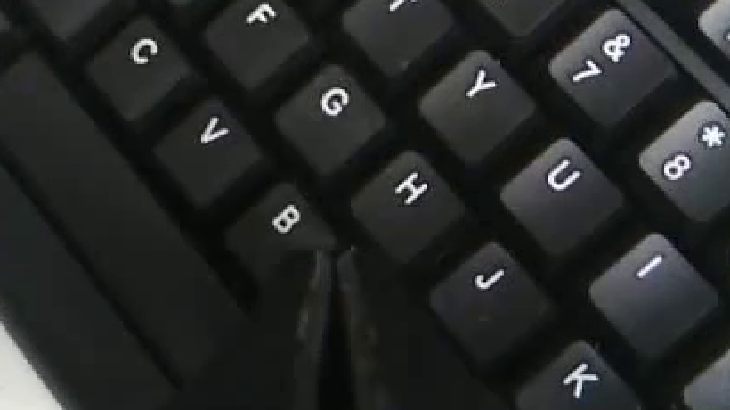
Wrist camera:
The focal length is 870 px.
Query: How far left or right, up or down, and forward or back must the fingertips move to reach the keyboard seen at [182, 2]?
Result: Left by 1.0 inches, up by 1.5 inches, forward by 1.8 inches.
